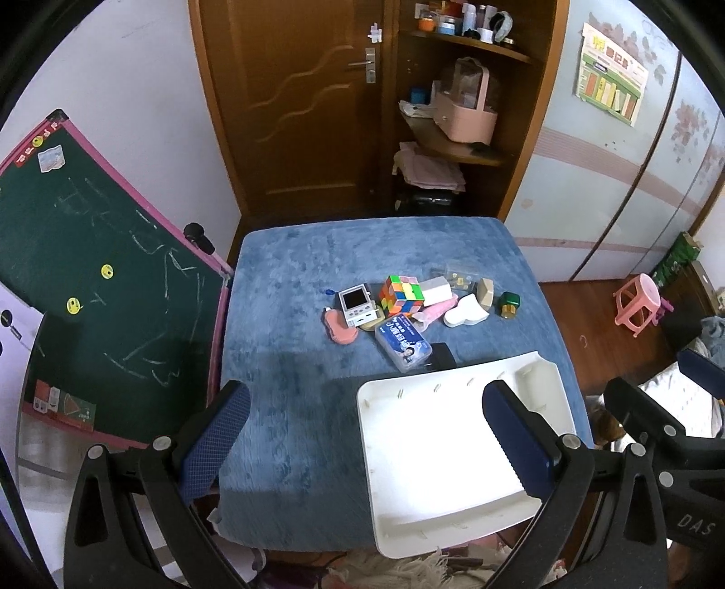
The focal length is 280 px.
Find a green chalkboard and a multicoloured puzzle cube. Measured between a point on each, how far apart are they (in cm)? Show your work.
Green chalkboard: pixel (134, 352), depth ≈ 37.2 cm
Multicoloured puzzle cube: pixel (401, 295), depth ≈ 43.7 cm
Difference in the image plane ≈ 48.4 cm
Depth difference = 43.7 - 37.2 = 6.5 cm
Total distance = √(difference in the image plane² + depth difference²) = √(48.4² + 6.5²) = 48.8 cm
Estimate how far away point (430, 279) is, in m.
0.53
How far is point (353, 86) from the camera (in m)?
0.97
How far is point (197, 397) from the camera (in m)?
0.49
